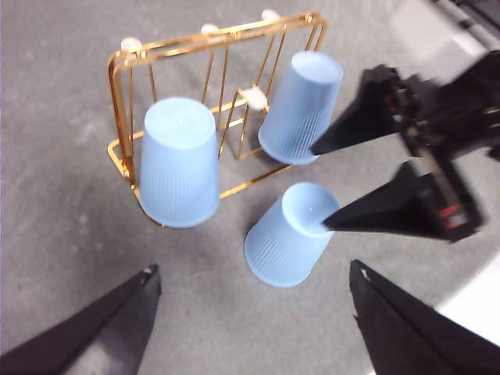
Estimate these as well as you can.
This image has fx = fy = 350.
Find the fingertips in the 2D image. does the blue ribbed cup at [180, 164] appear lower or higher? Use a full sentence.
The blue ribbed cup at [180, 164] is higher in the 2D image.
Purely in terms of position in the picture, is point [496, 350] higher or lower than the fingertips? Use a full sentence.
Point [496, 350] is lower in the picture.
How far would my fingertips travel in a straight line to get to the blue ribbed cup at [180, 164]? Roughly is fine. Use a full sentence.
The distance separating the blue ribbed cup at [180, 164] from the fingertips is 187 mm.
